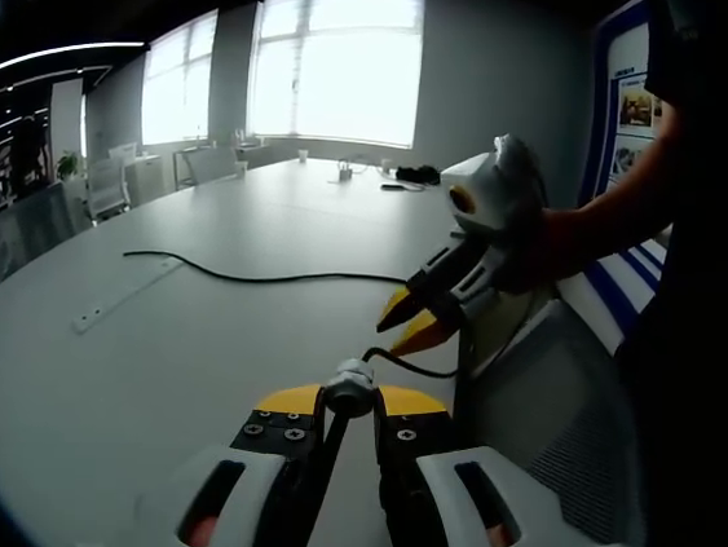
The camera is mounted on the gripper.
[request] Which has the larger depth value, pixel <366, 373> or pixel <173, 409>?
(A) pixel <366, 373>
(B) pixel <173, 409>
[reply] B
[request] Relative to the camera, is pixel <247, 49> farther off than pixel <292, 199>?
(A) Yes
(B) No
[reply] A
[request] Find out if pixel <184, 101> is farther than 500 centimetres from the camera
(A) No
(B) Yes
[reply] A
